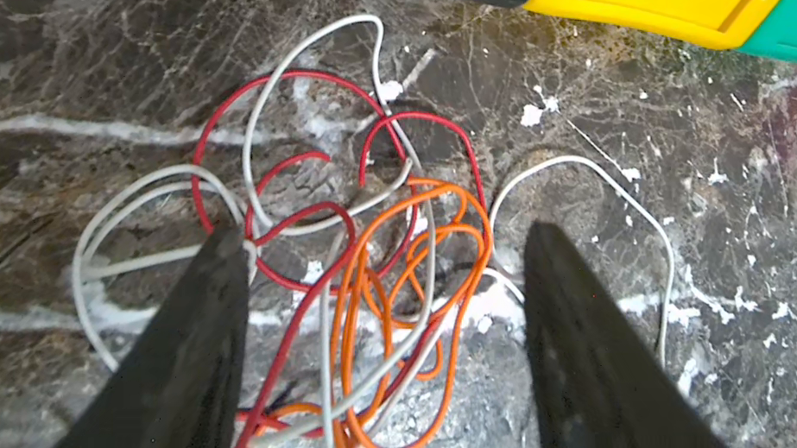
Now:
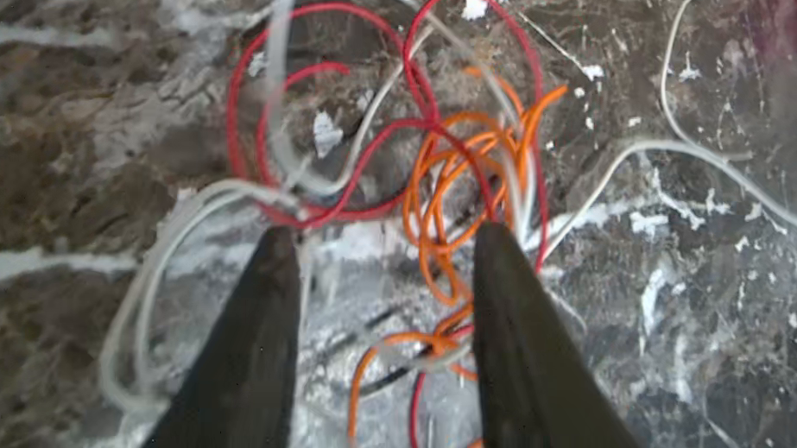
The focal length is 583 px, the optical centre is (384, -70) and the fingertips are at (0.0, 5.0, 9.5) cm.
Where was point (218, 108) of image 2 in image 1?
[337, 196]
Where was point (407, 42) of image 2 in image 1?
[478, 145]
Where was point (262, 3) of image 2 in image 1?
[368, 111]
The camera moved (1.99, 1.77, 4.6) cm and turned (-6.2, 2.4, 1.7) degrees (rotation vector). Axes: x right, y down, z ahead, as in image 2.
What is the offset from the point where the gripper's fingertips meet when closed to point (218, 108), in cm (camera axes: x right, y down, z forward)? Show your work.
Match in image 1: (337, 196)
Lens distortion: small
Without the rotation = (337, 196) rotated by (6.2, -2.4, -1.7) degrees = (322, 126)
Parallax in x = 322 - 218 = 104 px
Pixels from centre = 322 - 384 = -62 px
Depth = (focal length * move right - pixels from centre * move ahead) / parallax = (583 * 1.99 - (-62) * 4.6) / 104 = (1160.17 - (-285.2)) / 104 = 1445.37 / 104 = 13.9 cm
Right of the camera: about -3.9 cm
Down from the camera: about 3.9 cm
Offset = (right, down, depth) - fingertips = (-3.9, 3.9, 13.9) - (0.0, 5.0, 9.5) = (-3.9, -1.1, 4.4) cm
Would closing now pinch that exact spot? no
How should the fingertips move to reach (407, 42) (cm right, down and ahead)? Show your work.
Match in image 1: (478, 145)
Lens distortion: small
Without the rotation = (478, 145) rotated by (6.2, -2.4, -1.7) degrees = (456, 72)
Parallax in x = 456 - 407 = 49 px
Pixels from centre = 456 - 384 = 72 px
Depth = (focal length * move right - pixels from centre * move ahead) / parallax = (583 * 1.99 - 72 * 4.6) / 49 = (1160.17 - 331.2) / 49 = 828.97 / 49 = 16.9 cm
Right of the camera: about 0.7 cm
Down from the camera: about 3.0 cm
Offset = (right, down, depth) - fingertips = (0.7, 3.0, 16.9) - (0.0, 5.0, 9.5) = (0.7, -2.0, 7.4) cm
Would closing now pinch that exact spot? no
